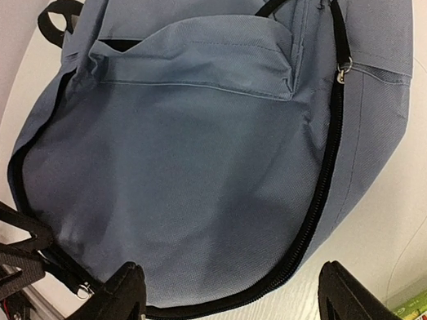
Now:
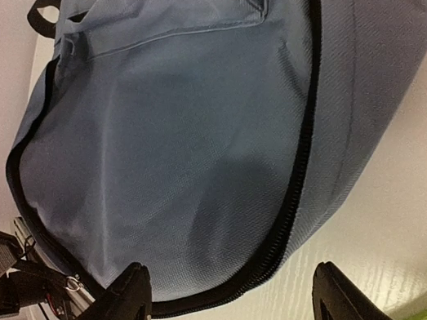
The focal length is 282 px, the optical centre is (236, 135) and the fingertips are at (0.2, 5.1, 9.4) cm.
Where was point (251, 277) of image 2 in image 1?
[273, 282]
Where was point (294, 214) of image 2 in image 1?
[307, 240]
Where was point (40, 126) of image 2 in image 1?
[44, 133]
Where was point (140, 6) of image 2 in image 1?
[178, 53]
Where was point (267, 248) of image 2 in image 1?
[287, 261]
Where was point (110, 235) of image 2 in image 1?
[133, 248]
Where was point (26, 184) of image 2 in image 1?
[29, 189]
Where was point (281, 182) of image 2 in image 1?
[297, 218]
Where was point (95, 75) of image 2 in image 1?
[114, 99]
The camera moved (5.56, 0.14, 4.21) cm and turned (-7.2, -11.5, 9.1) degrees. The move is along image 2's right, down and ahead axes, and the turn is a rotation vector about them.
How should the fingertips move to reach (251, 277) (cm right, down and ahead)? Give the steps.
Same point in image 1: (273, 282)
Lens distortion: noticeable, but triangulation still works here
Corrected for the turn = (273, 282) rotated by (7.2, 11.5, -9.1) degrees = (350, 234)
Disparity in x = 350 − 251 = 99 px
Pixels from centre = 350 − 236 = 114 px
Depth = (focal length × move right − pixels from centre × move ahead) ÷ disparity = (282 × 5.56 − 114 × 4.21) ÷ 99 = (1567.92 − 479.94) ÷ 99 = 1087.98 ÷ 99 = 11.0 cm
Right of the camera ≈ 0.7 cm
Down from the camera ≈ 6.1 cm
From the fingertips = (right, down, depth) − fingertips = (0.7, 6.1, 11.0) − (0.2, 5.1, 9.4) = (0.5, 1.0, 1.6) cm
Would the fingertips close on that exact spot? maybe
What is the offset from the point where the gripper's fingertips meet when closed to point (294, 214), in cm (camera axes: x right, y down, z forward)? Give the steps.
Same point in image 1: (307, 240)
Lens distortion: too large to triangulate
Estimated depth ≈ 10.1 cm
Right of the camera ≈ 2.2 cm
Down from the camera ≈ 3.0 cm
From the fingertips = (right, down, depth) − fingertips = (2.2, 3.0, 10.1) − (0.2, 5.1, 9.4) = (2.0, -2.1, 0.7) cm
Would the fingertips close on that exact spot? no
